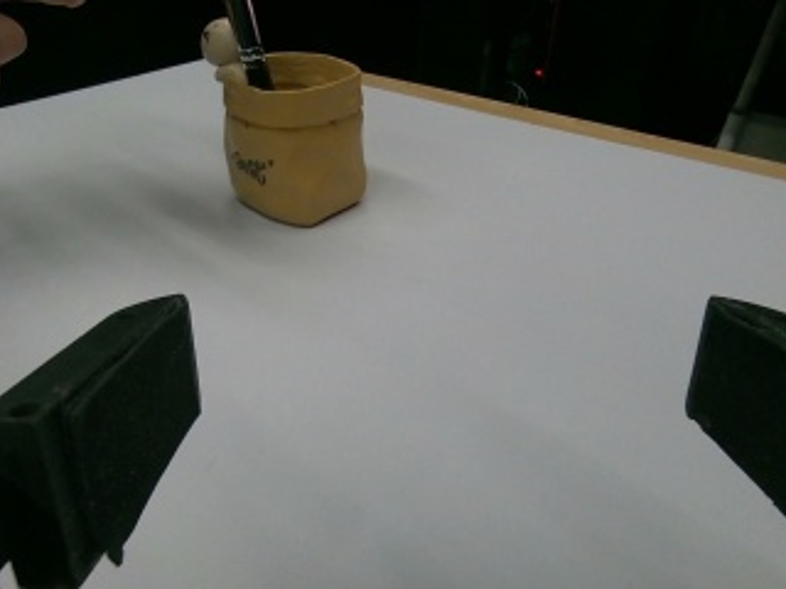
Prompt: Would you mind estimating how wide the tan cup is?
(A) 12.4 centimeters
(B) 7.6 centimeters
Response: (B)

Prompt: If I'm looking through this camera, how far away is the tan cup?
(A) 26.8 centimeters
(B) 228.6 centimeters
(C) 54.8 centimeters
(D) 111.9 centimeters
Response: (A)

